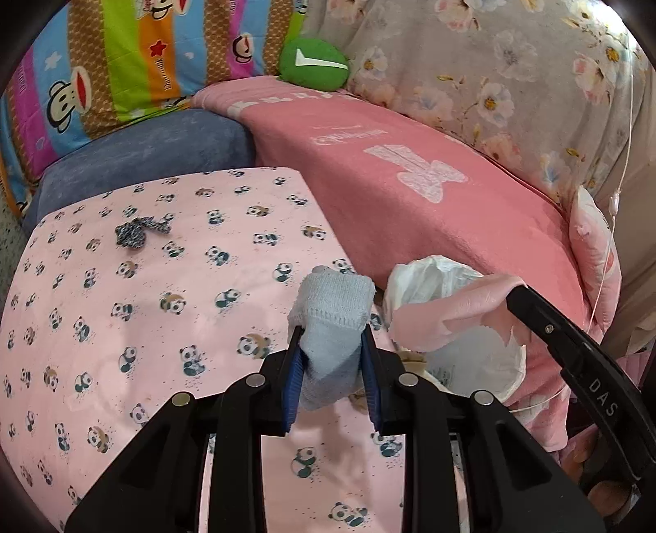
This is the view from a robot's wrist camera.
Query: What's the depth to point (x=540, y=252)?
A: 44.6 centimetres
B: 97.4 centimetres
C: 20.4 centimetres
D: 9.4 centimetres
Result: A
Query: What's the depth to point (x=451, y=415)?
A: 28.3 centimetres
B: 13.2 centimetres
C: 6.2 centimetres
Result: C
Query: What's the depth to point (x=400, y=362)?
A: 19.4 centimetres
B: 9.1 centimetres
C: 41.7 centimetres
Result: B
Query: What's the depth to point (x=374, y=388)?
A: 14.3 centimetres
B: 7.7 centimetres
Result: B
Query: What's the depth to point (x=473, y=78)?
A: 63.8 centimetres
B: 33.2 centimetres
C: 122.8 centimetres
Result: A
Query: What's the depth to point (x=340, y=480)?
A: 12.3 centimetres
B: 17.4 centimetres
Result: B
